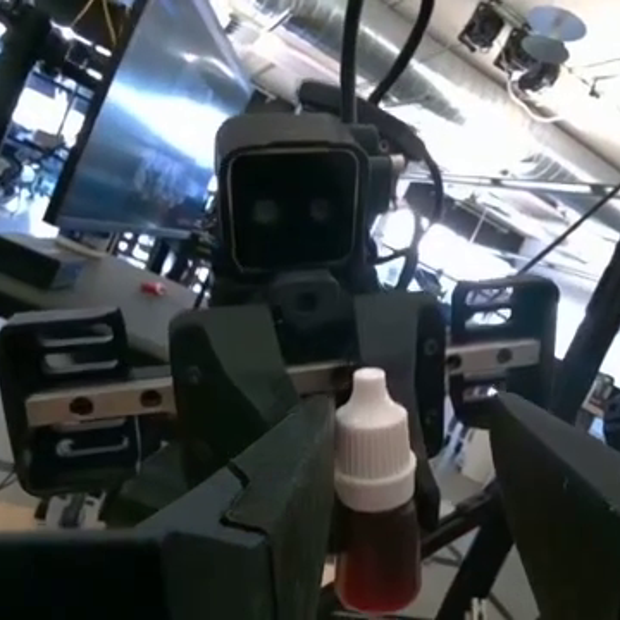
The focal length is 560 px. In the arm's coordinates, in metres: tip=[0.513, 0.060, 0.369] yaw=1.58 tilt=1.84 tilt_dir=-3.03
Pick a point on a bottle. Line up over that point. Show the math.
Bottle: pixel (372, 483)
Spot straight below the gripper: (391, 460)
Offset right in the picture ~ -0.002 m
Offset up in the picture ~ -0.005 m
Picture right, in the arm's axes = (cos(yaw), sin(yaw)) = (cos(1.58), sin(1.58)) = (-0.009, 1.000)
Picture up, in the arm's axes = (-sin(yaw), cos(yaw)) = (-1.000, -0.009)
Move = offset right * picture right + offset up * picture up = -0.002 * (-0.009, 1.000) + (-0.005) * (-1.000, -0.009) = (0.005, -0.002) m
Goal = tip + move = (0.513, 0.060) + (0.005, -0.002) = (0.518, 0.058) m
Length of the move = sqrt(0.005**2 + (-0.002)**2) = 0.005 m
Lined up already (within 0.02 m)? 0.005 < 0.02, so yes
